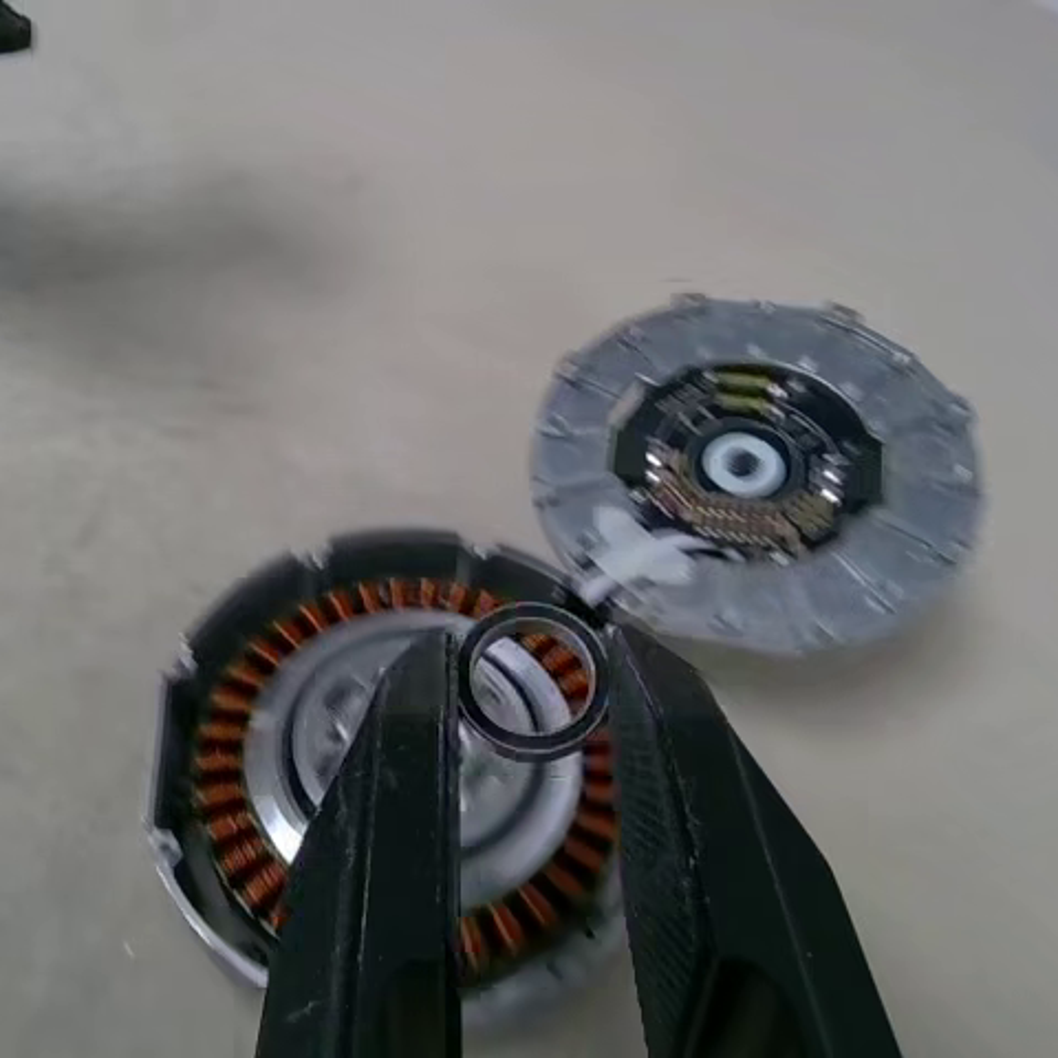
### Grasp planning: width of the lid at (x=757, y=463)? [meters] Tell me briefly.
The physical width of the lid at (x=757, y=463) comes out to 0.086 meters.

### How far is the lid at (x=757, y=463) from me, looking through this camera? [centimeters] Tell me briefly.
The lid at (x=757, y=463) has a depth from the camera of 18.2 centimeters.

